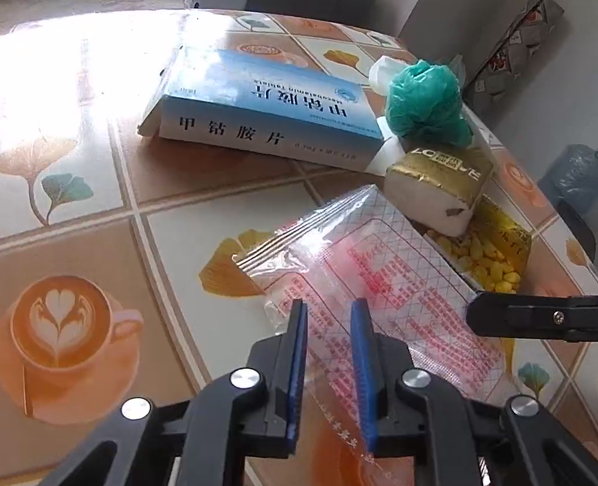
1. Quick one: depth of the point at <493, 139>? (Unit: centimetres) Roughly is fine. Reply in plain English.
About 35 centimetres.
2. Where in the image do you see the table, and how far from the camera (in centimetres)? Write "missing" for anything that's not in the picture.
<37, 163>, 15 centimetres
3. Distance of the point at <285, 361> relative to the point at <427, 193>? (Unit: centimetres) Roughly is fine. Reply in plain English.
Somewhere around 14 centimetres.
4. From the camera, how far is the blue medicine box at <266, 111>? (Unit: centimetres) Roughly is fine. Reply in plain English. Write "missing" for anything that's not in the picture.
It's about 18 centimetres away.
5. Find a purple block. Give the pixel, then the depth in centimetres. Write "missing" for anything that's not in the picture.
missing
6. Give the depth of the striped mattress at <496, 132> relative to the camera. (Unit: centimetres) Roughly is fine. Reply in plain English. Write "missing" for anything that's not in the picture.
missing
